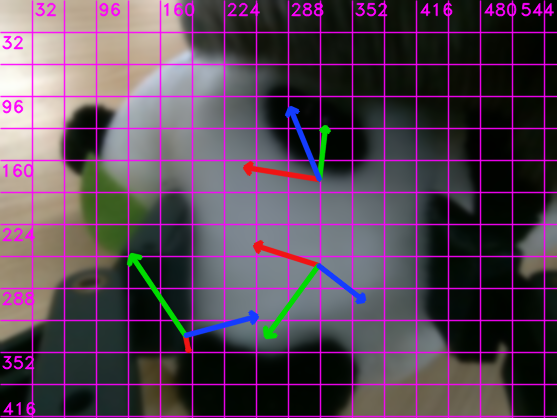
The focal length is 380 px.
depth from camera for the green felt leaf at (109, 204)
10.6 cm
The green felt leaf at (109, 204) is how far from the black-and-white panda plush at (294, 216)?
5.9 cm
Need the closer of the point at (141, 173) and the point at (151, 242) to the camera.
the point at (151, 242)
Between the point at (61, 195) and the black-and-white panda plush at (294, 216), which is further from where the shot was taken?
the point at (61, 195)
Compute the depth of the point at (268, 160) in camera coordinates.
8.0 cm
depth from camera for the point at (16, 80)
20.3 cm
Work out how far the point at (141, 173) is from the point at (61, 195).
9.3 cm
